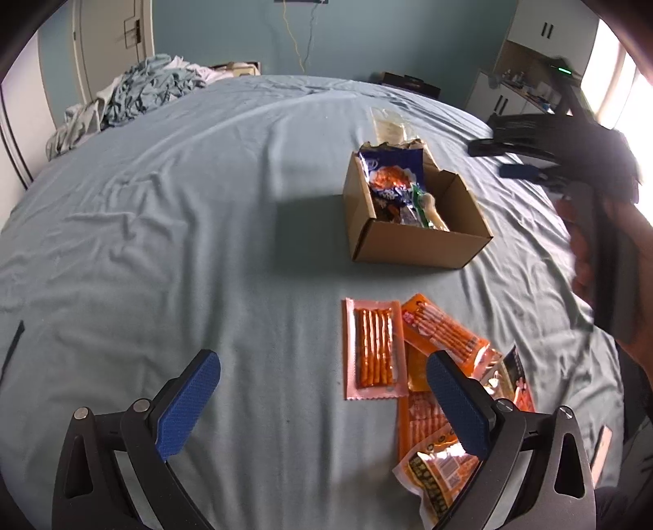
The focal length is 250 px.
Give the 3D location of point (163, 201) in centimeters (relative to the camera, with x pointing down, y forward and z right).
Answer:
(-11.8, 31.5, -24.6)

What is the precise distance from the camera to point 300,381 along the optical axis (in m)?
0.226

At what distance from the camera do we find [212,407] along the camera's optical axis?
19.8cm

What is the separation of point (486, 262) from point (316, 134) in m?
0.400

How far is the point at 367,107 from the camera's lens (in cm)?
58.4

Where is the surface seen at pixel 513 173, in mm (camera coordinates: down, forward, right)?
(-112, 196, 203)

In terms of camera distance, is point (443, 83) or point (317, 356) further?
point (443, 83)

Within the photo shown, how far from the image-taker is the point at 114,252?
261 millimetres

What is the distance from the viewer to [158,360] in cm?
20.9

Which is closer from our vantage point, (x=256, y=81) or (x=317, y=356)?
(x=317, y=356)

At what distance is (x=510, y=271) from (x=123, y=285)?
578 mm

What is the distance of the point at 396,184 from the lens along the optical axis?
0.319 m

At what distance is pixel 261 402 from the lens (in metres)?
0.209

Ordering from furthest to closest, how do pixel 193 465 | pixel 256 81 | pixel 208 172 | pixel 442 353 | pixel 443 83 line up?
pixel 443 83 → pixel 256 81 → pixel 208 172 → pixel 193 465 → pixel 442 353

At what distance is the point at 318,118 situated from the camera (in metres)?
0.497

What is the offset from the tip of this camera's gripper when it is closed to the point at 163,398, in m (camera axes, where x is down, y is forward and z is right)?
(0.007, -0.063, -0.056)

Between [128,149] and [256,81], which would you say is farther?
[256,81]

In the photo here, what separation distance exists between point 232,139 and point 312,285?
34.9 cm

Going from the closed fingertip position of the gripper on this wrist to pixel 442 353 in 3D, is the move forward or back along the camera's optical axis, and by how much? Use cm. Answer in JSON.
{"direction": "back", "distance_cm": 3.0}

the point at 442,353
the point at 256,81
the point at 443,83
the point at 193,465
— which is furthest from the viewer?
the point at 443,83

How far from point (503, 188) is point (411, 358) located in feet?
1.668

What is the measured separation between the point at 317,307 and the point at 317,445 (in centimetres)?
14.3

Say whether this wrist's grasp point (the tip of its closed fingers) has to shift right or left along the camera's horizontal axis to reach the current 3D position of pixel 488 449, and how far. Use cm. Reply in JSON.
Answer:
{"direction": "right", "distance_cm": 4.8}

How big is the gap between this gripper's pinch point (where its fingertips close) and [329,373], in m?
0.119

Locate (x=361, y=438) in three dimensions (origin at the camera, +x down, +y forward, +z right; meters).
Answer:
(0.153, 0.204, 0.035)

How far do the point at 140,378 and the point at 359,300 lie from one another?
25.8cm

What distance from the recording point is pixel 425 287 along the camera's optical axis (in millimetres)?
303
